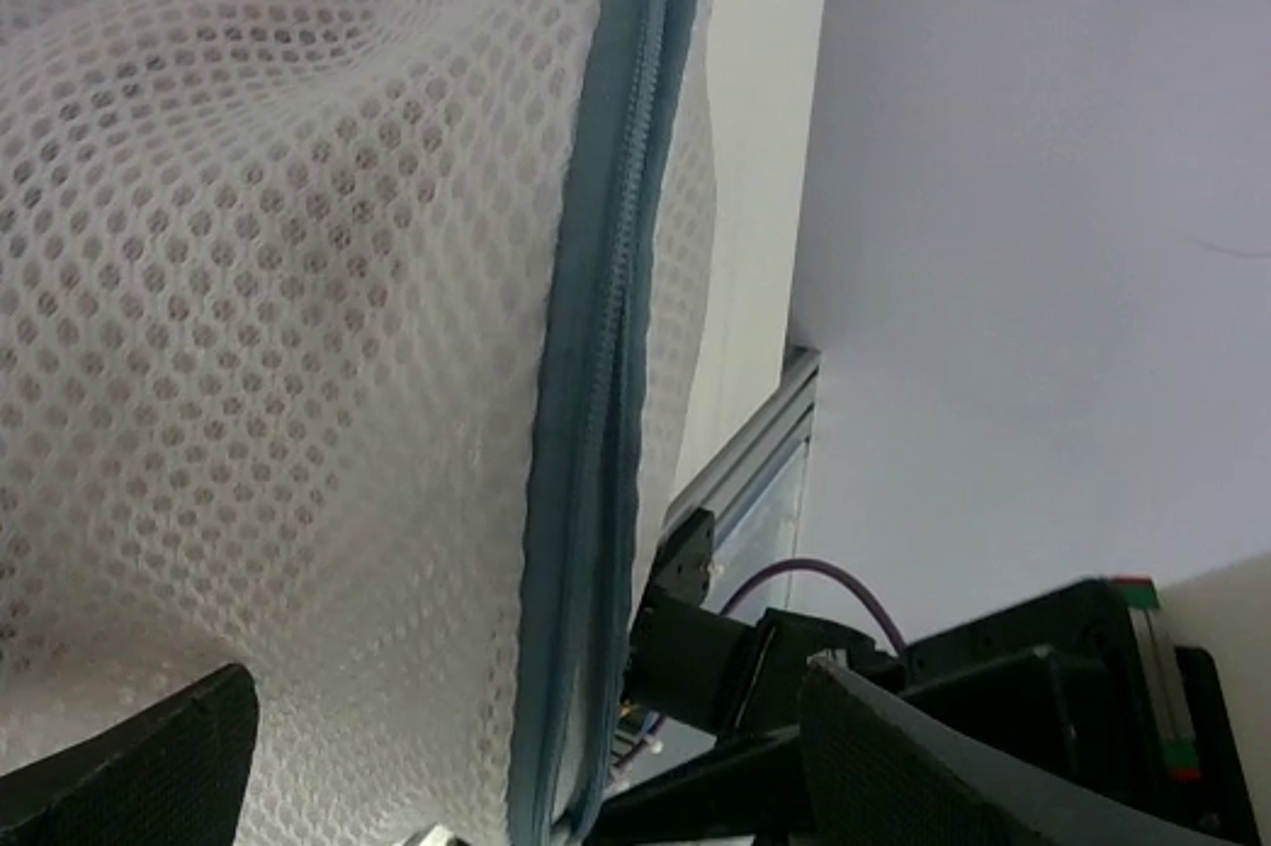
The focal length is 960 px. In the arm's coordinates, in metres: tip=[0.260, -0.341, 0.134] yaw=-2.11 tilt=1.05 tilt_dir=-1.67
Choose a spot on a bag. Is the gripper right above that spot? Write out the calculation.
Bag: at (528, 706)
Where the gripper would land: (35, 504)
Offset right in the picture ≈ -0.007 m, ignoring height (the point only appears right of the landing spot because of the viewpoint)
Offset up in the picture ≈ 0.002 m
Picture right, in the arm's axes = (cos(yaw), sin(yaw)) = (cos(-2.11), sin(-2.11)) = (-0.513, -0.858)
Picture up, in the arm's axes = (-sin(yaw), cos(yaw)) = (0.858, -0.513)
Move = offset right × picture right + offset up × picture up = -0.007 × (-0.513, -0.858) + 0.002 × (0.858, -0.513) = (0.005, 0.005) m
New position = tip + move = (0.260, -0.341) + (0.005, 0.005) = (0.265, -0.336) m
Length of the move = √(0.005² + 0.005²) = 0.007 m
Lined up (within 0.02 m)? 0.007 < 0.02, so yes
